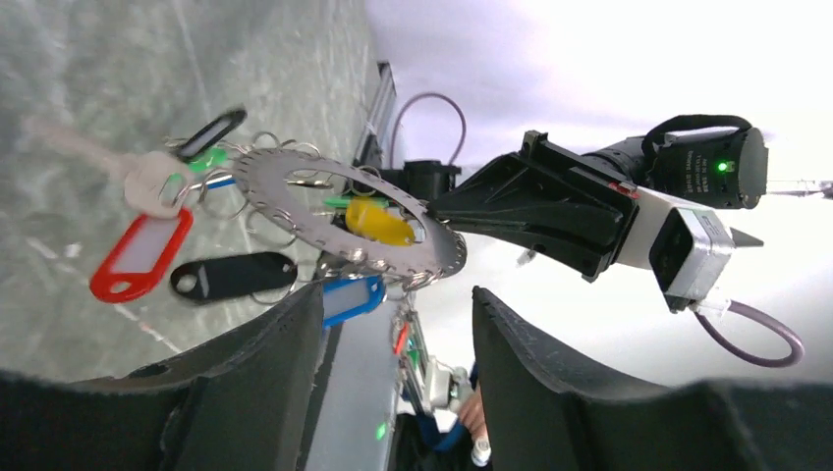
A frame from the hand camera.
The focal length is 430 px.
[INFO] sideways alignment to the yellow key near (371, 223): 0.8 inches to the left
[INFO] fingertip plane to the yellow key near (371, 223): 3.1 inches
